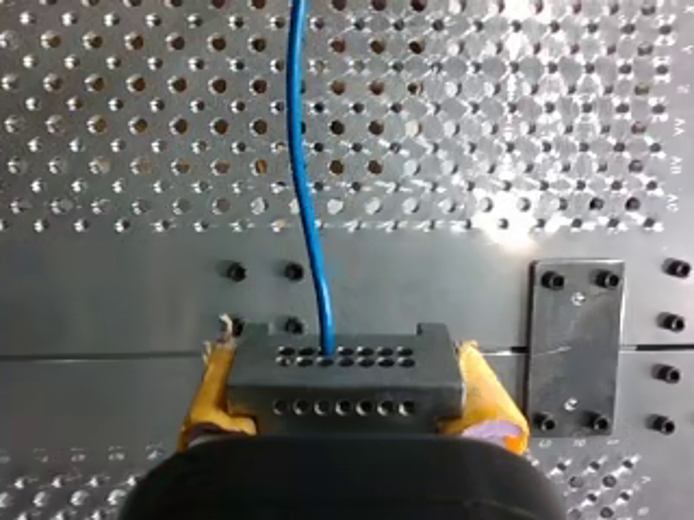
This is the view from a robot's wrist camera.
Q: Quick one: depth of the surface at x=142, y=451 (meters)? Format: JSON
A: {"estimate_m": 0.354}
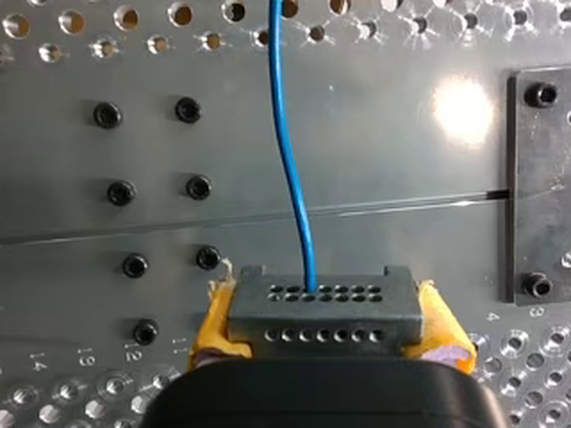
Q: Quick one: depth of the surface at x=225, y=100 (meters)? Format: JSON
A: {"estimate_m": 0.214}
